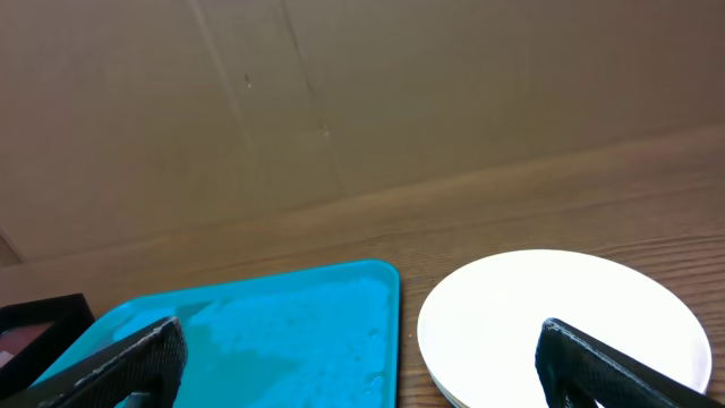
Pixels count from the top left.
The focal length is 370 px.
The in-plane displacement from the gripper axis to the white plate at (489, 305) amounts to 11.5 cm right and 14.8 cm down.
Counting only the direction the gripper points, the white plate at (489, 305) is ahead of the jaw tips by 18.8 cm.
